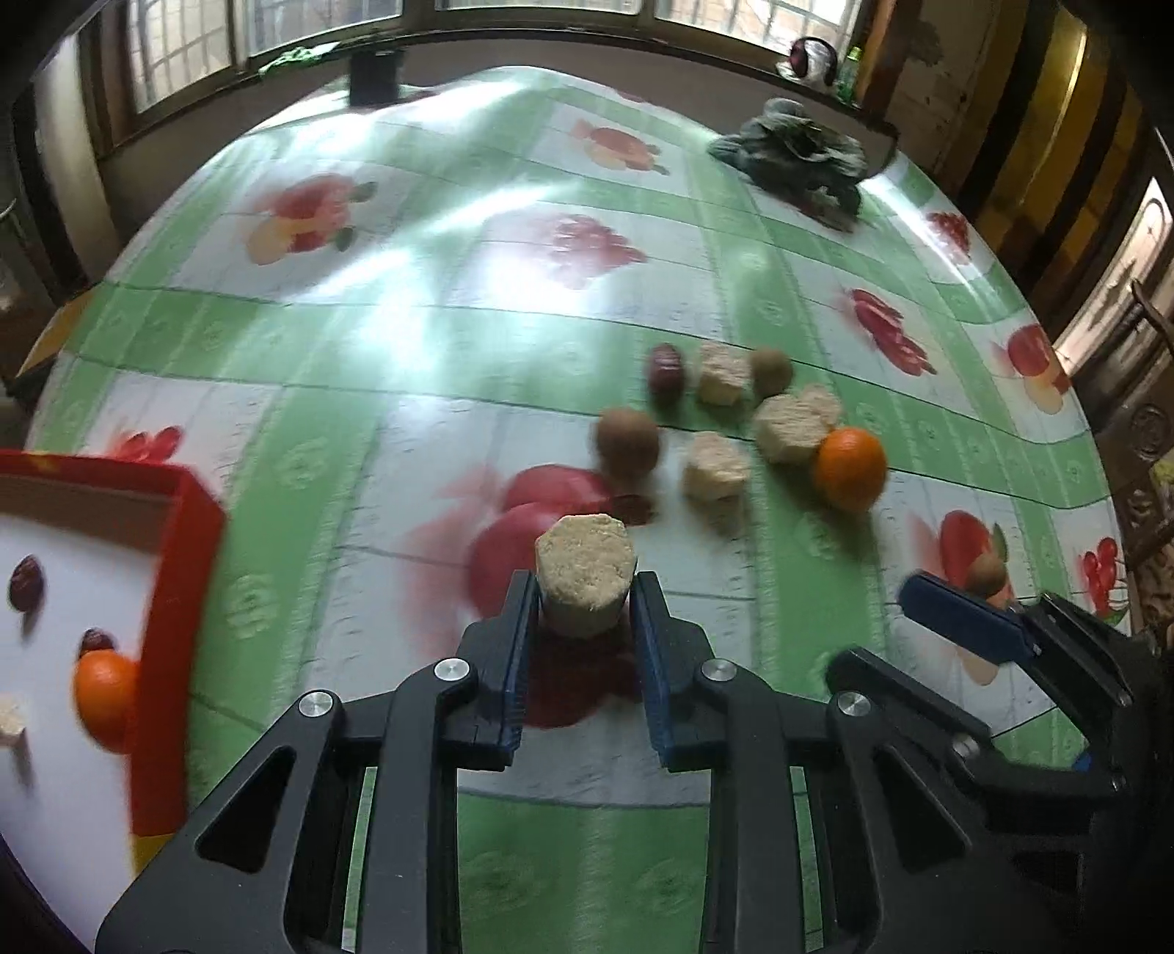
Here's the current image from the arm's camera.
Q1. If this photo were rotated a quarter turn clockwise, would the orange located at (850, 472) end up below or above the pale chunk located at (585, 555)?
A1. Below.

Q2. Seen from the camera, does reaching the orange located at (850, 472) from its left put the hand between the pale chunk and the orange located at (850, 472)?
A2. Yes.

